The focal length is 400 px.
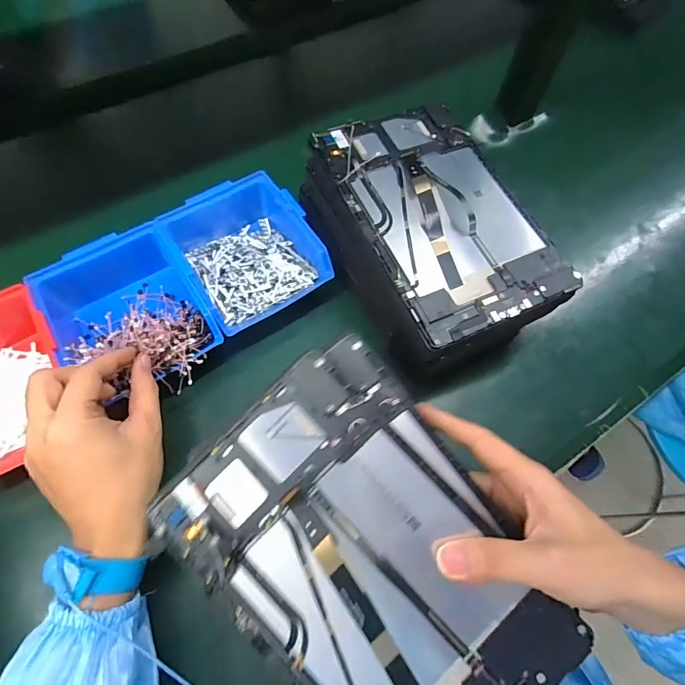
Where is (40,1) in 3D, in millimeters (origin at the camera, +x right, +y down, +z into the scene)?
(-681, -769, 913)

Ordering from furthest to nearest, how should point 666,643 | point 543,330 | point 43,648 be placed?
1. point 543,330
2. point 666,643
3. point 43,648

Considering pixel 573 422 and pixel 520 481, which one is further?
pixel 573 422

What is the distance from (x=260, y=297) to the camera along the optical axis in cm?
40.8

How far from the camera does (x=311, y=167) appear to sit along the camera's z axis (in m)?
0.40

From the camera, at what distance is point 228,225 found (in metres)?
0.45

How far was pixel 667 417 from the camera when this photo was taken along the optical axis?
67.1cm

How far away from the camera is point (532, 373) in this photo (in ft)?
1.36

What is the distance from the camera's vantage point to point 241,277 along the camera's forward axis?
0.42 m

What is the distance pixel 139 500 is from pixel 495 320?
289mm

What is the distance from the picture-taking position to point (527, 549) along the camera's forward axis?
0.23 metres

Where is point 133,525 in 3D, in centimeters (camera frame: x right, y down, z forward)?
(-13.9, 12.2, 26.9)

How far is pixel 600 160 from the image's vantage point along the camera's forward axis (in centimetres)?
120.7

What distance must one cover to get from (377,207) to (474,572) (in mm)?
284

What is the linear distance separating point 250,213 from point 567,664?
0.46 m

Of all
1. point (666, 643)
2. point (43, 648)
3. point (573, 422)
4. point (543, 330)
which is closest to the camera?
point (43, 648)

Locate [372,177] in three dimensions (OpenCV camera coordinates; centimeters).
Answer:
(2.7, -15.1, 37.2)

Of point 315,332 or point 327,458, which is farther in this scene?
point 315,332

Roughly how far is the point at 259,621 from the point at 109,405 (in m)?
0.20

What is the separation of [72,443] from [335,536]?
17.5cm

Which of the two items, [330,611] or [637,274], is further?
[637,274]

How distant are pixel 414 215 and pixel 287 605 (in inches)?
12.12

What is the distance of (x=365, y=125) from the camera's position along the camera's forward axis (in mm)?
397
